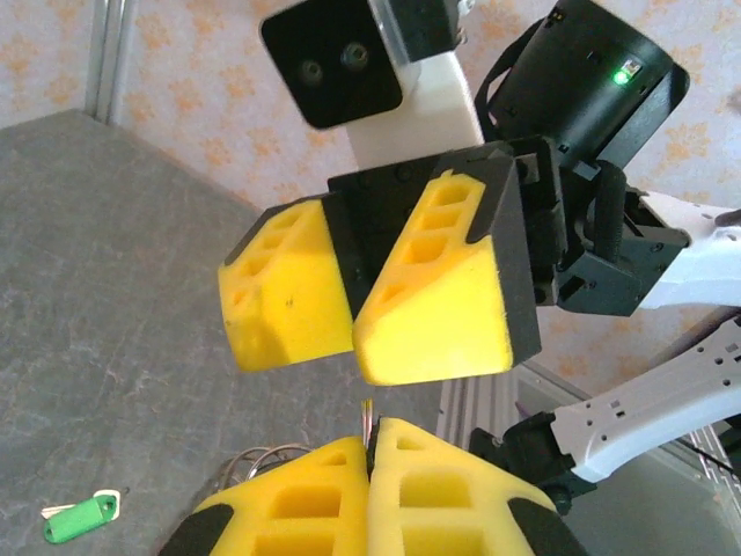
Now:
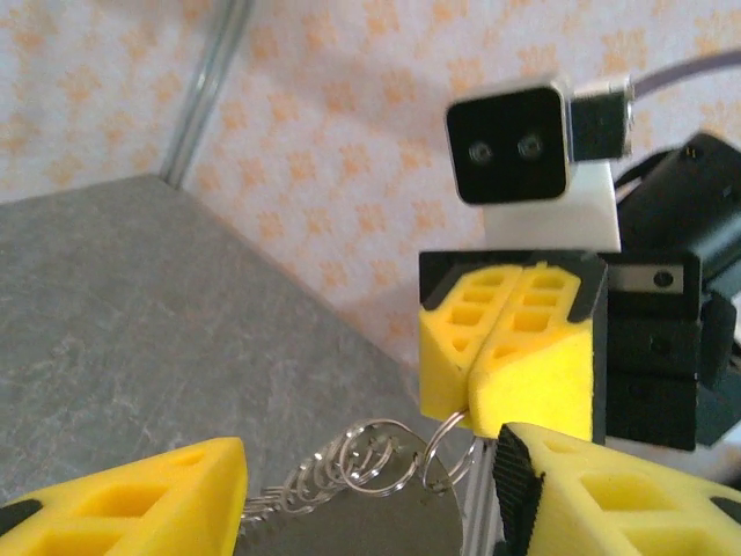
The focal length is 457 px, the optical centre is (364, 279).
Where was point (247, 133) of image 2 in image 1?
[172, 51]
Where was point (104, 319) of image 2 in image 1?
[47, 267]
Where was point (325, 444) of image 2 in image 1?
hidden
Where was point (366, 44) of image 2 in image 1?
out of view
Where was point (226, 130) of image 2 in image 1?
[148, 50]
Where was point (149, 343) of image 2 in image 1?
[101, 286]
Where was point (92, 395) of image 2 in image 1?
[46, 344]
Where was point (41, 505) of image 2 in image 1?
on the gripper
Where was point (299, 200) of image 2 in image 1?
[241, 121]
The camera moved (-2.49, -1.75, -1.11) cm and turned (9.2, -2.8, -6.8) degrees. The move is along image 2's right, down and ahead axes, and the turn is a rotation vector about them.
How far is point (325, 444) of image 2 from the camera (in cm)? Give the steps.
Match in image 1: hidden, so can't triangulate
Depth by eye ≈ 55.5 cm
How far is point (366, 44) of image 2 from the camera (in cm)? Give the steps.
Match in image 1: out of view, so can't triangulate
Depth by eye ≈ 64.6 cm
